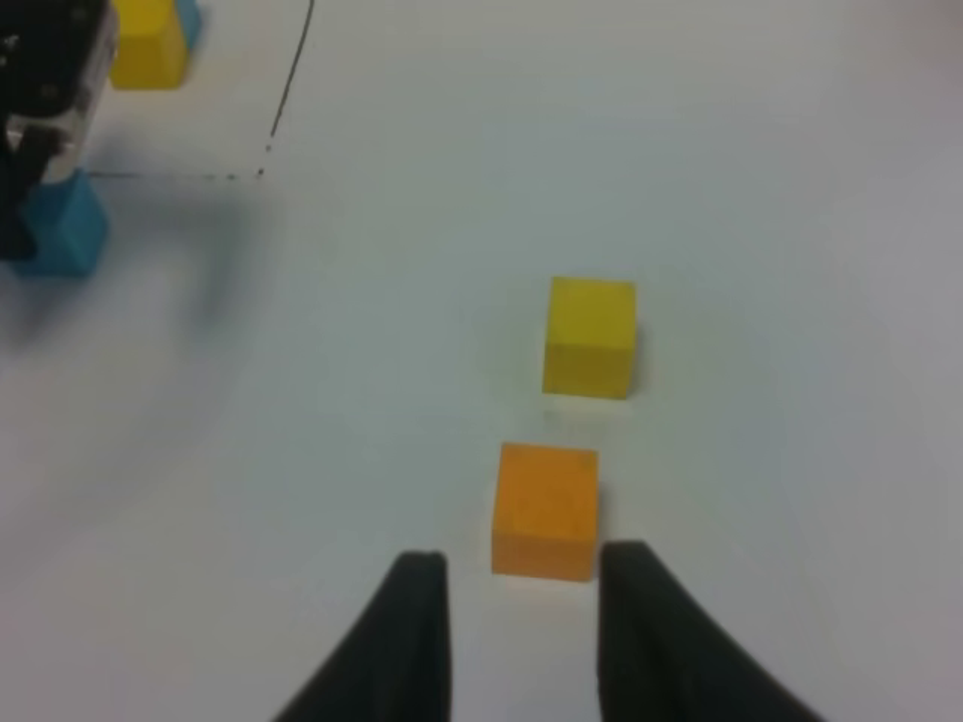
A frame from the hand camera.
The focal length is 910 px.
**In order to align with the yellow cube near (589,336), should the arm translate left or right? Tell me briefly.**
Right for the yellow cube near (589,336).

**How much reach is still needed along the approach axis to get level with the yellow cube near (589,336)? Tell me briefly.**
Around 28.5 centimetres forward.

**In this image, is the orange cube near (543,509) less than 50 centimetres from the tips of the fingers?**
yes

